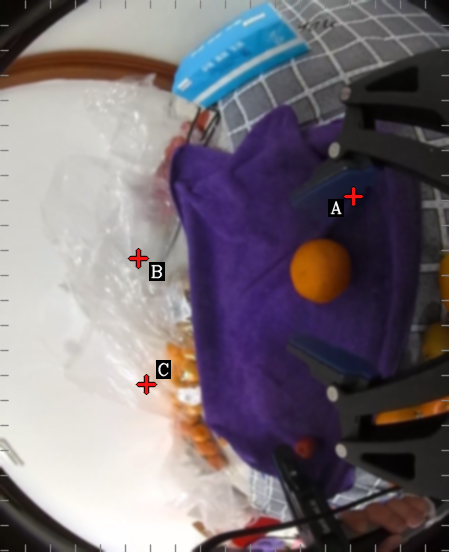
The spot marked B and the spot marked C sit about 0.209 m from each other.
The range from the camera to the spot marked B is 0.228 m.
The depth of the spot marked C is 0.289 m.
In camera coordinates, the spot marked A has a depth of 0.125 m.
